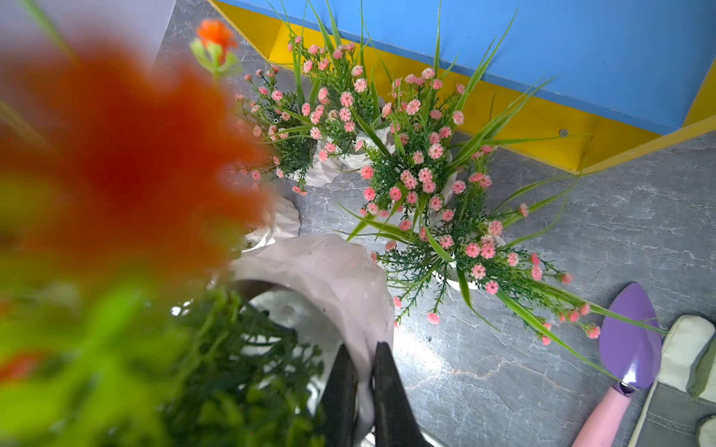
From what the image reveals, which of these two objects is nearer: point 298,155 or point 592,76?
point 592,76

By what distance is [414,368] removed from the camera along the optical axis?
35.3cm

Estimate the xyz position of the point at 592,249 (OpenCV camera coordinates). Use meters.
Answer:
(0.283, 0.037, 0.304)

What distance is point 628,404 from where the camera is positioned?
267 millimetres

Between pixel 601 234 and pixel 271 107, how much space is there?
0.406 m

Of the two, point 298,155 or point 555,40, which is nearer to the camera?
point 555,40

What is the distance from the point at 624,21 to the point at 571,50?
3.7cm

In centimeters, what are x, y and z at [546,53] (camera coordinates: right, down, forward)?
(14.9, -12.2, 20.0)

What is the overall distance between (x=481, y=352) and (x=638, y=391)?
16.3 cm

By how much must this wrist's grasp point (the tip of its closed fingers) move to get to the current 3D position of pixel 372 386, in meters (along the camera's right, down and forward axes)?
(0.004, 0.002, -0.011)

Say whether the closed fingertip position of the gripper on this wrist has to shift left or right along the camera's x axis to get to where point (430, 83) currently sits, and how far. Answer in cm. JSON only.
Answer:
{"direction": "right", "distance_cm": 5.7}

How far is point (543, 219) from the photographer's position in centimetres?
31.9

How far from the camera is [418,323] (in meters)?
0.355

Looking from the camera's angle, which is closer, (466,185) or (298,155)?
(466,185)

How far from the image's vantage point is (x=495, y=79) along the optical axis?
21.3 cm

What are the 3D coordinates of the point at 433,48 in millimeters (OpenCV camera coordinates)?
(66, -140, 224)

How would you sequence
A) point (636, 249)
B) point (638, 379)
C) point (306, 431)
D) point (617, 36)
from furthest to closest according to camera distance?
1. point (636, 249)
2. point (638, 379)
3. point (617, 36)
4. point (306, 431)

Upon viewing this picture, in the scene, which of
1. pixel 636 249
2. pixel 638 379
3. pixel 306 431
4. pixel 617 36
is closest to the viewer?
pixel 306 431

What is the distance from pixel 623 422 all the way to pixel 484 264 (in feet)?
0.952

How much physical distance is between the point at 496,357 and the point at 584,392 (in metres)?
0.098

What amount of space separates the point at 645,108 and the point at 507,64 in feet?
0.326

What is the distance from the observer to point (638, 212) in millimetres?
294

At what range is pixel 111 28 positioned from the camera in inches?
18.61

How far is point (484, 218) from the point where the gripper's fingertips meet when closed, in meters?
0.147

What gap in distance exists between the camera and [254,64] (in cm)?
45.0

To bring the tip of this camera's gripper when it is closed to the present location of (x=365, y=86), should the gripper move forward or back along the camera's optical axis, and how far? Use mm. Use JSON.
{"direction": "forward", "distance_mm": 96}

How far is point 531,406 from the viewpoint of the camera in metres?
0.313
